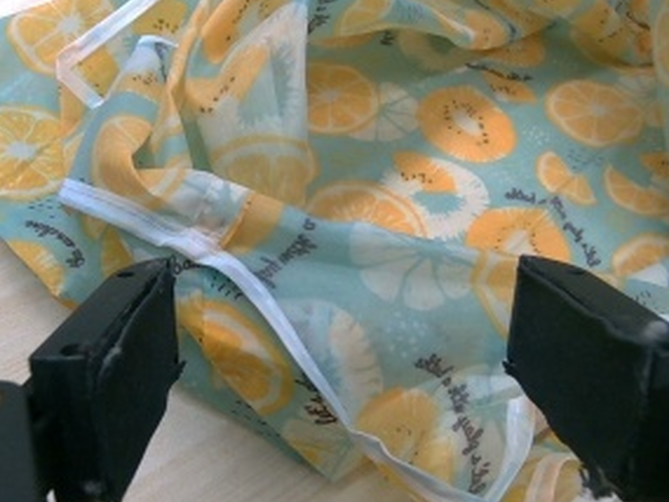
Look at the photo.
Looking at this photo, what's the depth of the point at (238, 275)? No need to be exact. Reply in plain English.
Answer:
The point at (238, 275) is at a depth of 12 centimeters.
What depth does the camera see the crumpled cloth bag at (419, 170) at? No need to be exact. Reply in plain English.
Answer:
The distance between the camera and the crumpled cloth bag at (419, 170) comes out to 22 centimeters.
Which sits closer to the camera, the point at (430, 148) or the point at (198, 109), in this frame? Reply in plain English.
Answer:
Comparing the point at (430, 148) and the point at (198, 109), the smaller distance from the camera belongs to the point at (198, 109).
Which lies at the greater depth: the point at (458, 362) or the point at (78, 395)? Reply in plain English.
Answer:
Between the point at (458, 362) and the point at (78, 395), the one lying at greater depth is the point at (458, 362).
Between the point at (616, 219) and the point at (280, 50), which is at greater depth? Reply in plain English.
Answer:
Seen from the camera, of the point at (616, 219) and the point at (280, 50) the further one is the point at (616, 219).
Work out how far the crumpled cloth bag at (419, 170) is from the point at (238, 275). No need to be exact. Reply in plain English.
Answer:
A straight line from the crumpled cloth bag at (419, 170) to the point at (238, 275) would be 13 centimeters long.
